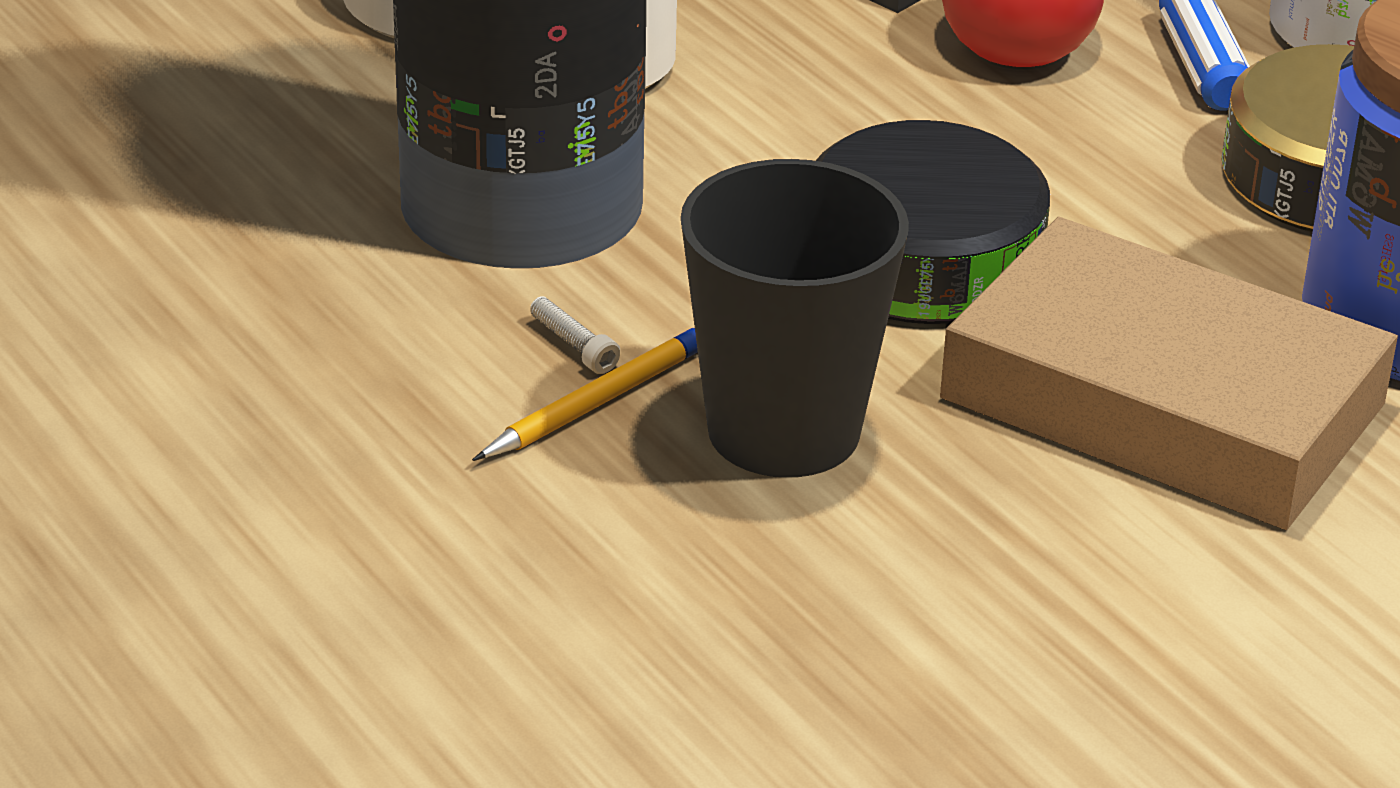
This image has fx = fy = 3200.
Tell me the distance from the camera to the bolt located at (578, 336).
about 108.3 cm
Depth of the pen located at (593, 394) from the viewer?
about 105.9 cm
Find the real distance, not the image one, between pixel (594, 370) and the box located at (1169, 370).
about 19.1 cm
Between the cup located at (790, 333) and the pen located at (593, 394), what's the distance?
about 9.3 cm
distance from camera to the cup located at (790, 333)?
about 99.3 cm
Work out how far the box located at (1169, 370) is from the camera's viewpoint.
about 103.9 cm
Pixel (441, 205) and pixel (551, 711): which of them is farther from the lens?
pixel (441, 205)
